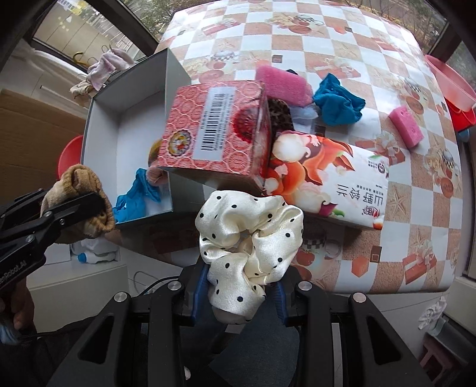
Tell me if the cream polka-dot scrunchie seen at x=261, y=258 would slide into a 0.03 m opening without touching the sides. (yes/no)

no

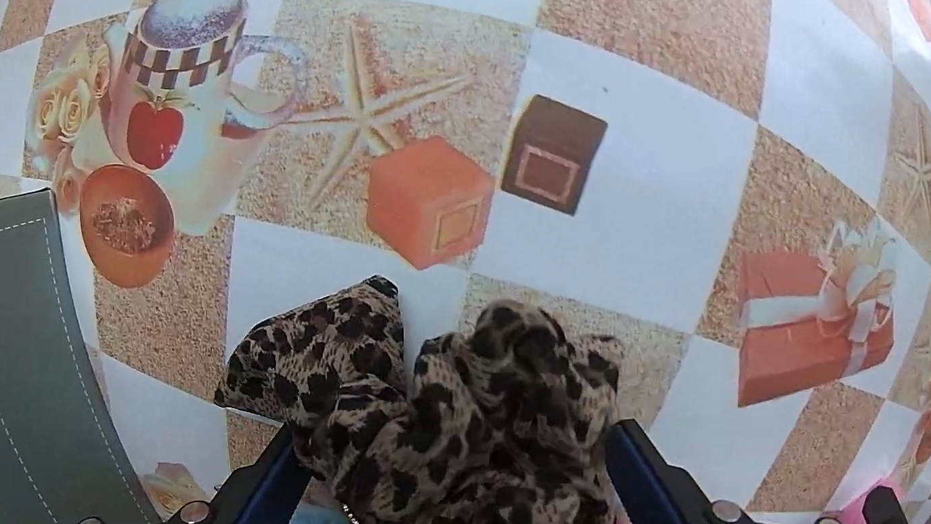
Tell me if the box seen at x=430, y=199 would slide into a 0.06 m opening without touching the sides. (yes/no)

yes

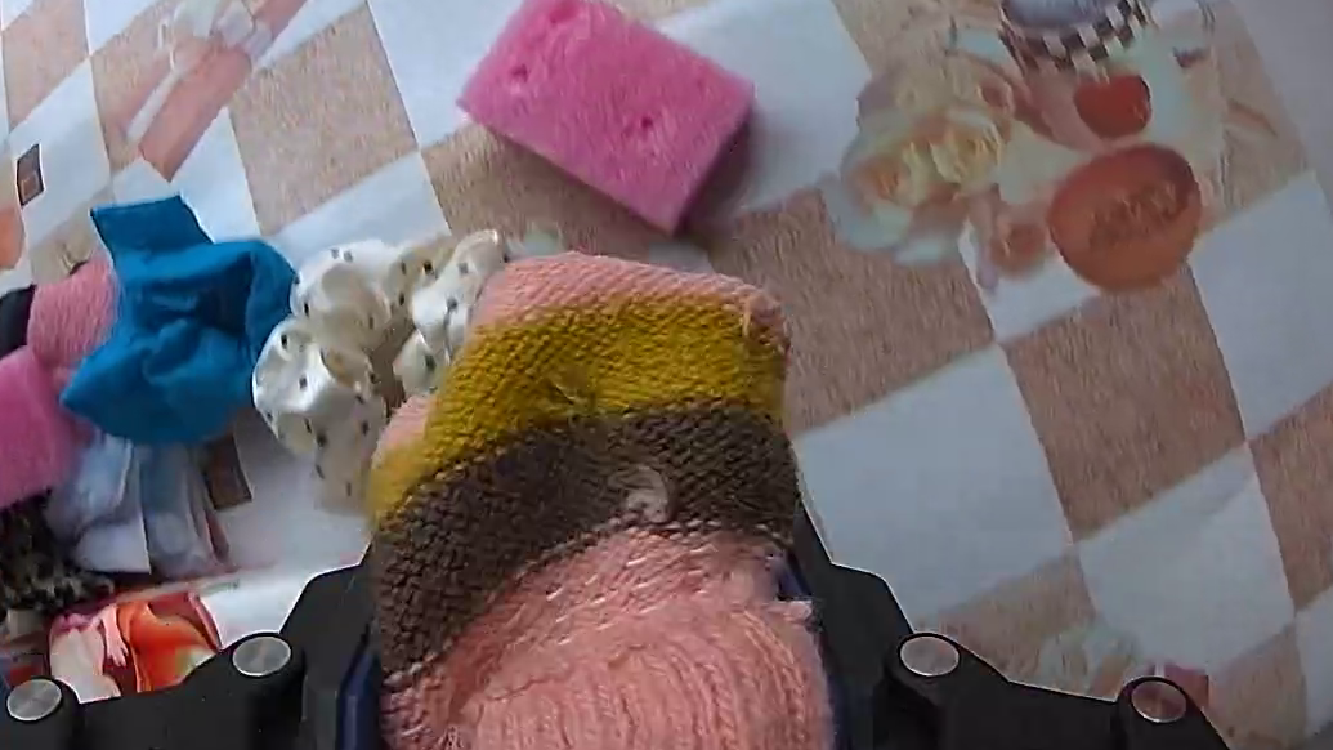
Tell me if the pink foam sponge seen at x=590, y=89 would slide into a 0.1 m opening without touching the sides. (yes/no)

yes

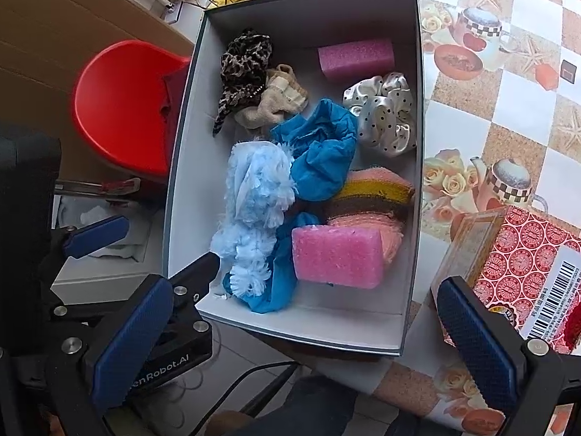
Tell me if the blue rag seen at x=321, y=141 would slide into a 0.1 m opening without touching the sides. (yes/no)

yes

